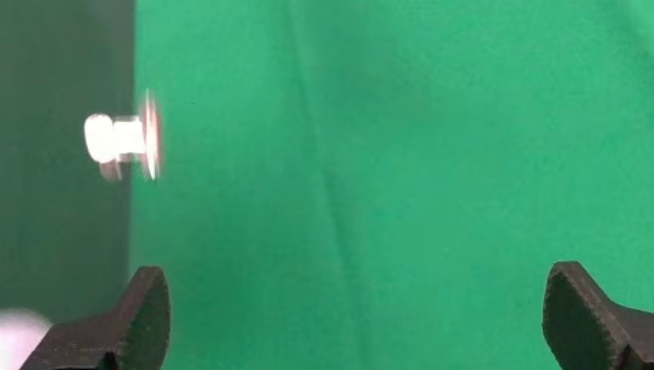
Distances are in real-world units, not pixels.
Question: Distance from point column 498, row 51 to point column 583, row 114? Answer in a sentence.
Answer: It's about 3.7 inches.

Question: Give the depth of point column 498, row 51 relative to the camera. Answer in a sentence.
Answer: The depth is 21.5 inches.

Question: What is the depth value of point column 114, row 341? Tell me briefly.
Answer: Roughly 4.4 inches.

Question: How much distance lies between point column 642, row 263 and point column 518, row 346, point to point? Answer in a sentence.
Answer: I get 4.5 inches.

Question: Order point column 583, row 114 and point column 518, row 346 by distance to the camera: which is closest? Answer in a sentence.
Answer: The closer one is point column 518, row 346.

Question: Can you tell if point column 107, row 273 is more than 40 inches away from the camera? True or false?
Answer: false

